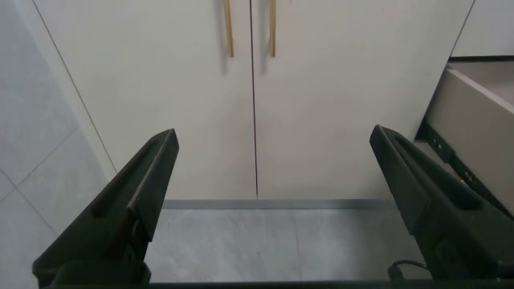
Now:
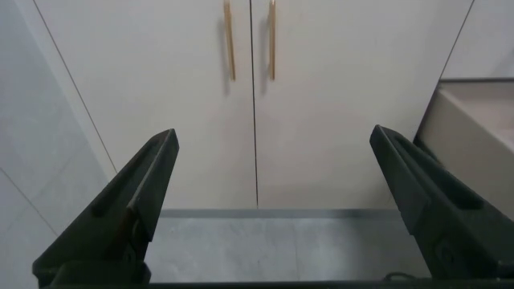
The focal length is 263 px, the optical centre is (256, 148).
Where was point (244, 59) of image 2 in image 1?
[243, 37]
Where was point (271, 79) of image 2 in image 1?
[271, 57]
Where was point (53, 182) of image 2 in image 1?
[41, 168]
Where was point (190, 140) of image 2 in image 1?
[187, 125]
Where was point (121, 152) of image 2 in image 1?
[115, 138]
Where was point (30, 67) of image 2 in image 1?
[14, 44]
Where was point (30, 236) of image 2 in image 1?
[16, 224]
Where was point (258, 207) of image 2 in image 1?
[257, 197]
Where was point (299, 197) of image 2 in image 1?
[300, 187]
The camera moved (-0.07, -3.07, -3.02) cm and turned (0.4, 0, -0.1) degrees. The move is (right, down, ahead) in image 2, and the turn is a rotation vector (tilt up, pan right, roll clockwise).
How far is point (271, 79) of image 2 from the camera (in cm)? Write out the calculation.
In image 1: (271, 57)
Lens distortion: small
Corrected for the turn = (271, 57) rotated by (-0.4, 0, 0.1) degrees = (271, 59)
Parallax in y = 59 − 79 = -20 px
Pixels from centre = 59 − 148 = -89 px
Depth = (focal length × move down − pixels from centre × move ahead) / parallax = (263 × (-3.07) − (-89) × (-3.02)) / (-20) = (-807.41 − 268.78) / (-20) = -1076.19 / (-20) = 53.8 cm
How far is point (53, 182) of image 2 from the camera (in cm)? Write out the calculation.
In image 1: (41, 168)
Lens distortion: small
Corrected for the turn = (41, 168) rotated by (-0.4, 0, 0.1) degrees = (41, 169)
Parallax in y = 169 − 182 = -13 px
Pixels from centre = 169 − 148 = 21 px
Depth = (focal length × move down − pixels from centre × move ahead) / parallax = (263 × (-3.07) − 21 × (-3.02)) / (-13) = (-807.41 − (-63.42)) / (-13) = -743.99 / (-13) = 57.2 cm
